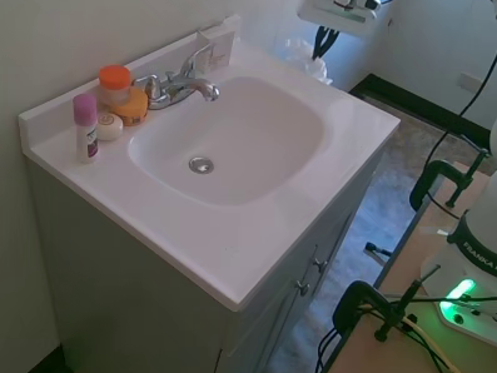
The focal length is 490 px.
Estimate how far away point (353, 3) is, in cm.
116.8
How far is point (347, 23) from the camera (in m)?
1.221
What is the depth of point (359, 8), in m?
1.186
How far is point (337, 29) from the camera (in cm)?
123.5
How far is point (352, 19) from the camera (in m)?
1.215
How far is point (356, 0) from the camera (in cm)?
116.3
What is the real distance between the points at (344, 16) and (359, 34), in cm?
6.3
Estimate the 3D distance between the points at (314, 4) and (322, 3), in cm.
1.8
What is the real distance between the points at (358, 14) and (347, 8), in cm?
3.9
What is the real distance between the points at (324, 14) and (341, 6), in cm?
4.5
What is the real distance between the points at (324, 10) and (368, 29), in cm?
12.3
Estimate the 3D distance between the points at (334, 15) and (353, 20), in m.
0.049
